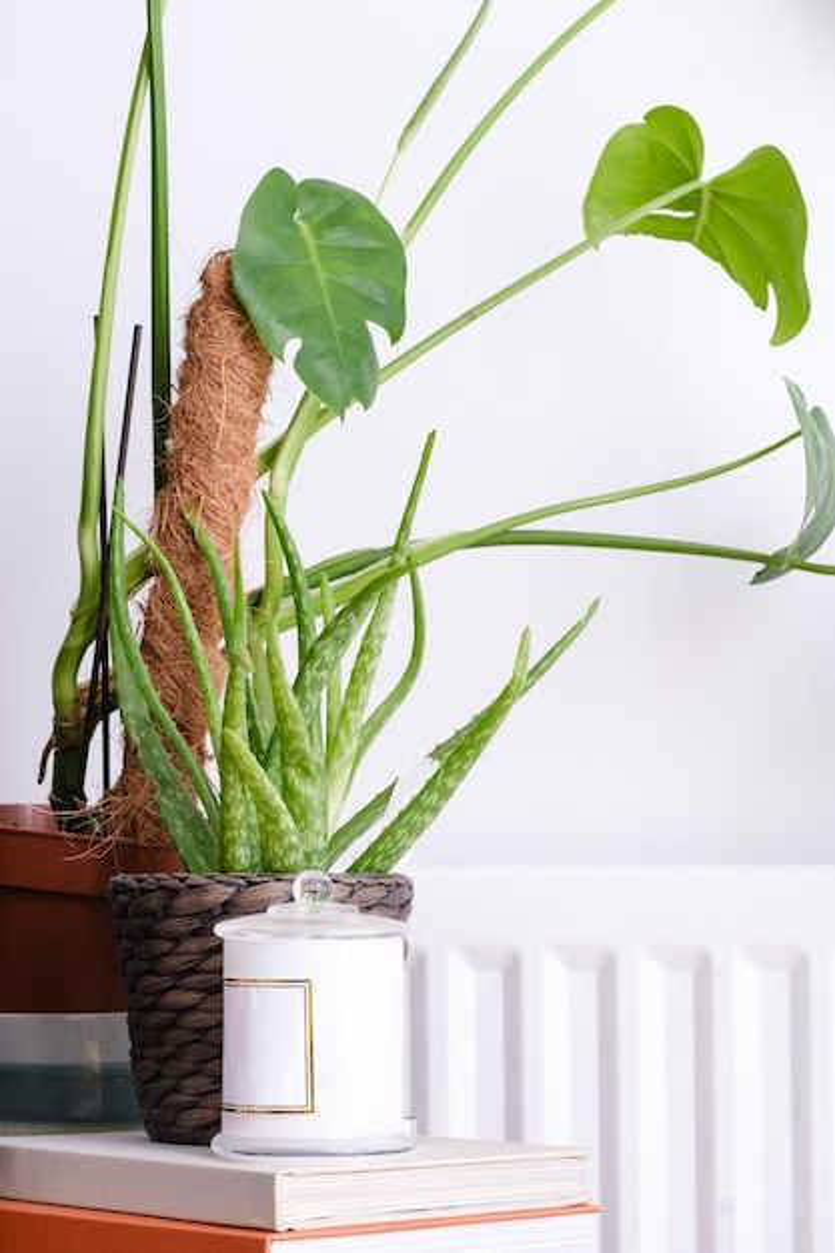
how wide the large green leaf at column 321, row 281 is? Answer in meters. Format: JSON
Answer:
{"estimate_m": 0.09}
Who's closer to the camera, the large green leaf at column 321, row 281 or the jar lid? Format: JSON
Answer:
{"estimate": "jar lid"}
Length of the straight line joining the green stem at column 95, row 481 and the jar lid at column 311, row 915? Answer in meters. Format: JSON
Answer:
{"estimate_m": 0.36}
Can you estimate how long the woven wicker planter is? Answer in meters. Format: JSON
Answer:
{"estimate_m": 0.13}
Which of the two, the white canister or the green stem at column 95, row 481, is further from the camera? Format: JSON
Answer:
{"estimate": "green stem"}
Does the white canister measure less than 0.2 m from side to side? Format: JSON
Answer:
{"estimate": true}
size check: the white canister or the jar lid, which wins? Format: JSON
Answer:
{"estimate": "white canister"}
